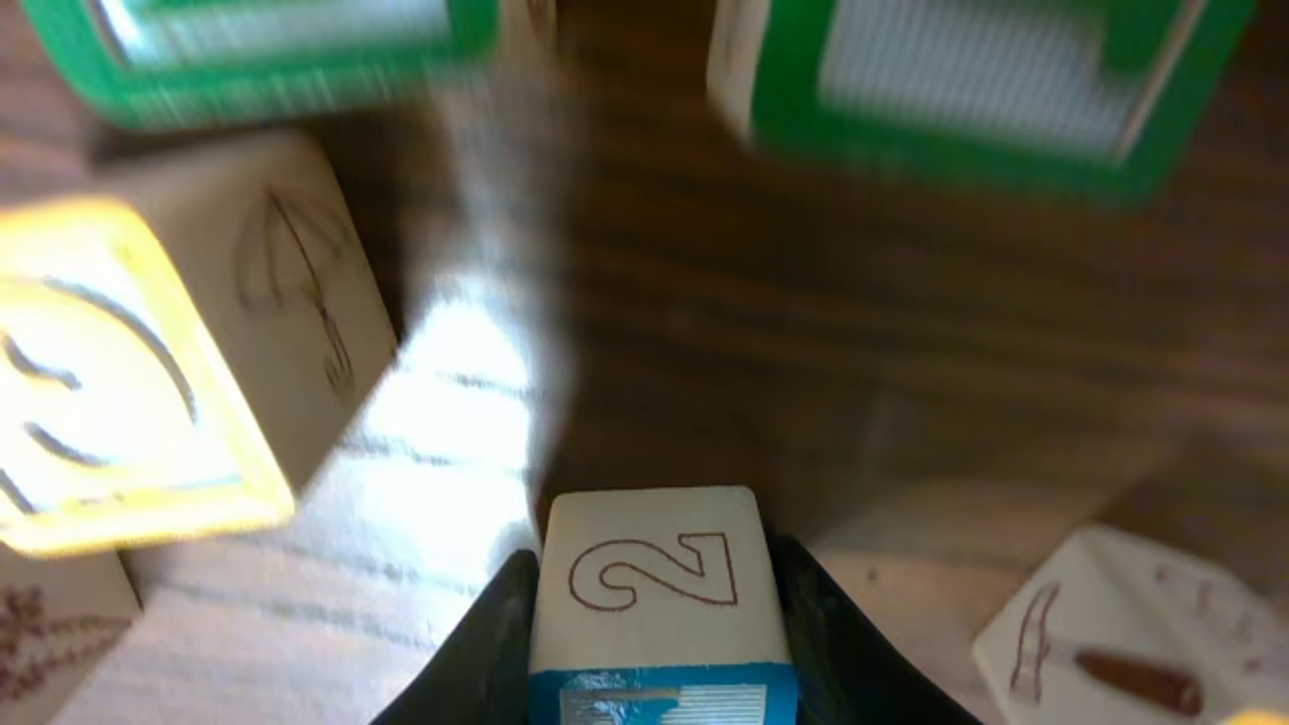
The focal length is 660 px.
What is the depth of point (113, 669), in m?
0.117
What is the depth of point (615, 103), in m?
0.072
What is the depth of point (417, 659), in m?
0.115
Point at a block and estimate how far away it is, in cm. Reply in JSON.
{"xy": [659, 643], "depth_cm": 7.4}
